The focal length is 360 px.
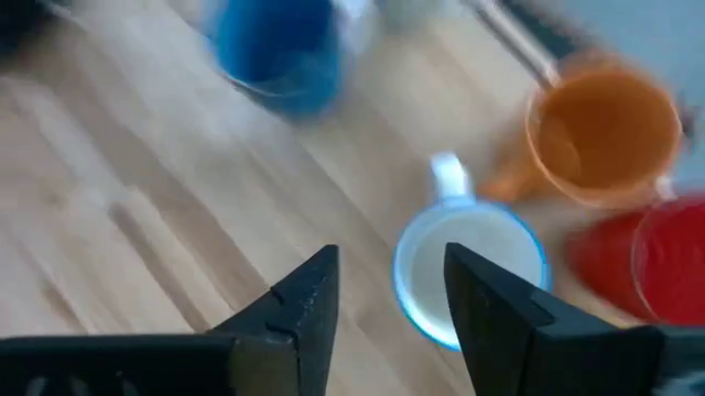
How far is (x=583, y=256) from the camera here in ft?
0.900

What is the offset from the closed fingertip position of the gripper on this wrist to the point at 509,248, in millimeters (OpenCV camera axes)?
(72, 9, 88)

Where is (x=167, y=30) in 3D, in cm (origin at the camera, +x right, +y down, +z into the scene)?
(-20.5, -18.1, 38.0)

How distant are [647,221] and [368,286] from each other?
224mm

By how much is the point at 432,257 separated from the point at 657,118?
162 millimetres

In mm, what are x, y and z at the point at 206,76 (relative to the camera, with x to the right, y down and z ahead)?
(-160, -129, 374)

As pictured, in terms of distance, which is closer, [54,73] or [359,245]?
[359,245]

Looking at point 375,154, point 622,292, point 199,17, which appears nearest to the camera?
point 622,292

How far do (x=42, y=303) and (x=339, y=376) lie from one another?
1.039ft

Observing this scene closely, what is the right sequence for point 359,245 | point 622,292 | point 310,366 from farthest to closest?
point 359,245, point 622,292, point 310,366

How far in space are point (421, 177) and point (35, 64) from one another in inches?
17.07

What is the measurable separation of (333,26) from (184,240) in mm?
262

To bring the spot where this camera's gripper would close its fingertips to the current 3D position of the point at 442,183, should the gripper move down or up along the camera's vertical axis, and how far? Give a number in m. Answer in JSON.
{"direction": "up", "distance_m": 0.028}

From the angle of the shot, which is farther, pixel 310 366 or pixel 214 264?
pixel 214 264

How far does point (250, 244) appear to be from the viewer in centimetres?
35.7

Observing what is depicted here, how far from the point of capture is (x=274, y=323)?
0.061 m

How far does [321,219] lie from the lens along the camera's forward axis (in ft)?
1.163

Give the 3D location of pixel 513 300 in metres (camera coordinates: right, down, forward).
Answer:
(0.030, 0.020, 0.070)

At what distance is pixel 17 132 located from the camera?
1.254ft

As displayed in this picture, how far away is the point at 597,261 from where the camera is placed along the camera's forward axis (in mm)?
241

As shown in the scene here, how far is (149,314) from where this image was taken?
0.358 metres

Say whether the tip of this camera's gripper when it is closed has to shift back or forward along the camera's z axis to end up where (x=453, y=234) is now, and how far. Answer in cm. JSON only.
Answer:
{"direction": "forward", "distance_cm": 9.3}

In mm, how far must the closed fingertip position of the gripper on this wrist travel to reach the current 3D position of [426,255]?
97

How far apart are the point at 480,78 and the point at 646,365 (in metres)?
0.306

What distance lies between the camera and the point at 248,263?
356 millimetres

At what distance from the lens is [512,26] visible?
31.7 centimetres
